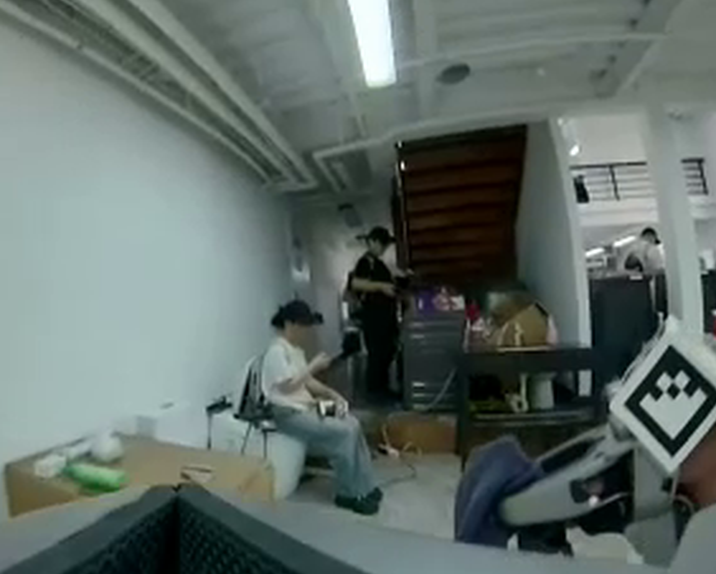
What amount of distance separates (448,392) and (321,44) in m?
2.748

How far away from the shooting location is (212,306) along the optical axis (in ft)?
8.256

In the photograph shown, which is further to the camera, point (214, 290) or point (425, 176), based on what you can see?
point (425, 176)

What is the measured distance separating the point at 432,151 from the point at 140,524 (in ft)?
13.534

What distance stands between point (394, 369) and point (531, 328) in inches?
52.01

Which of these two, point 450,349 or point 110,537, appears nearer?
point 110,537

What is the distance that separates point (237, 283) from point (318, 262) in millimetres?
2074

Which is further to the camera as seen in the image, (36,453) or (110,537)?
(36,453)

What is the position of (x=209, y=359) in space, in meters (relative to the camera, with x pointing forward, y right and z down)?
(2.413, -0.959, 0.494)

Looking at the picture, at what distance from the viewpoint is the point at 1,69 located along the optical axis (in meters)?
0.920

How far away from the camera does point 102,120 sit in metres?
1.517

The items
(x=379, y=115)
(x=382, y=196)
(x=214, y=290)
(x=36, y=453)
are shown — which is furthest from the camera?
(x=382, y=196)

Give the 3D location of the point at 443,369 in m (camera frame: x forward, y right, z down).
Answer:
(3.342, 0.714, 0.663)

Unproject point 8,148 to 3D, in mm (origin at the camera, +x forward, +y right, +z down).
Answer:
(965, -1222, -560)

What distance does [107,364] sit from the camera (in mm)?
1446

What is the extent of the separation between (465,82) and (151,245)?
110.39 inches

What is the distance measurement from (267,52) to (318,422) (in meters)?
2.340

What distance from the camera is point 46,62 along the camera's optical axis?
115.5 cm

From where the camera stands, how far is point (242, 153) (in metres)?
2.929

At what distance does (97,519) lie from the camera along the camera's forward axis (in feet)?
0.226

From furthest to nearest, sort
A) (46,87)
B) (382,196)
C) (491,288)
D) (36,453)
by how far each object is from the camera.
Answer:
(382,196)
(491,288)
(46,87)
(36,453)

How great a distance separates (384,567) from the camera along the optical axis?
0.071 metres

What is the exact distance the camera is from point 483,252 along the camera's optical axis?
4.815 metres
